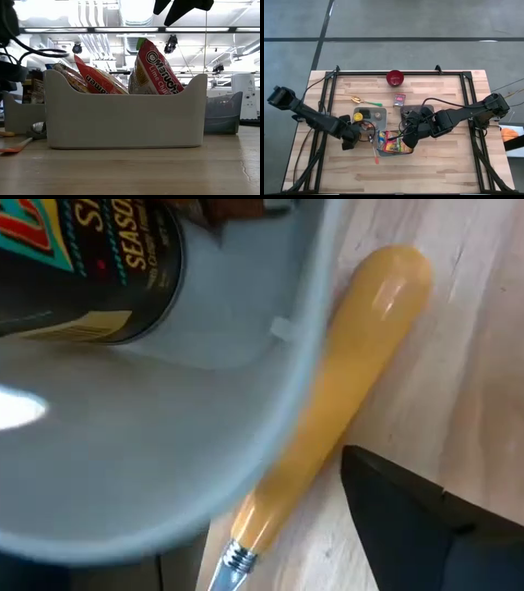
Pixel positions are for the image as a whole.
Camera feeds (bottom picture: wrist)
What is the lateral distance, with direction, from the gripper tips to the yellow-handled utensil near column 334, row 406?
1.4 cm right
